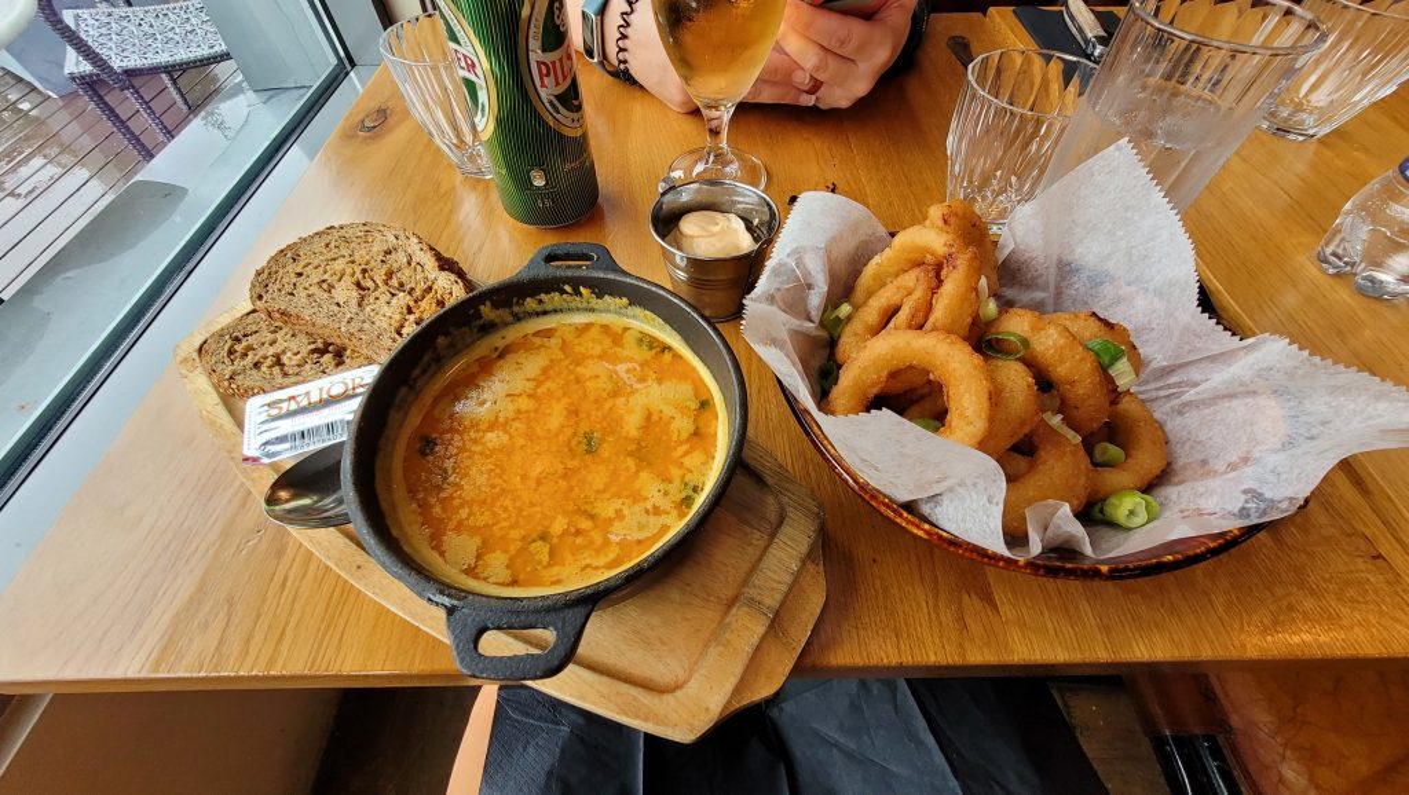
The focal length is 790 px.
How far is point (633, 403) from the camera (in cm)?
34.7
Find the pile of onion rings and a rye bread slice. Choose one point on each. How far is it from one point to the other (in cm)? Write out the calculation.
Pile of onion rings: at (996, 374), depth ≈ 33.6 cm
Rye bread slice: at (357, 285), depth ≈ 43.0 cm
Difference in the image plane ≈ 31.7 cm
Depth difference = 43.0 - 33.6 = 9.4 cm
Total distance = sqrt(difference in the image plane^2 + depth difference^2) = sqrt(31.7^2 + 9.4^2) = 33.1 cm
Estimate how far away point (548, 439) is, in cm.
33.7
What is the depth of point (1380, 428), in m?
0.276
